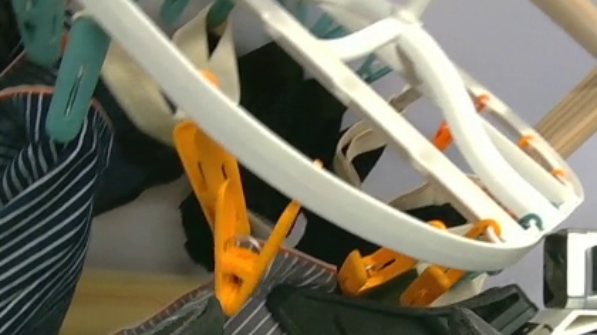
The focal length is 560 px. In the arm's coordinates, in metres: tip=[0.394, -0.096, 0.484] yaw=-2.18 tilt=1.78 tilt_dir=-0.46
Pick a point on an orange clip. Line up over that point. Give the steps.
Orange clip: at (427, 283)
Where the gripper would land: below the picture
Gap right in the picture ~ 0.070 m
Gap up in the picture ~ 0.097 m
Picture right, in the arm's axes = (cos(yaw), sin(yaw)) = (cos(-2.18), sin(-2.18)) = (-0.572, -0.820)
Picture up, in the arm's axes = (-sin(yaw), cos(yaw)) = (0.820, -0.572)
Move = gap right * picture right + gap up * picture up = 0.070 * (-0.572, -0.820) + 0.097 * (0.820, -0.572) = (0.040, -0.113) m
New position = tip + move = (0.394, -0.096) + (0.040, -0.113) = (0.434, -0.209) m
Length of the move = sqrt(0.040**2 + (-0.113)**2) = 0.120 m
Lined up before the move (within 0.02 m)? 0.120 >= 0.02, so no
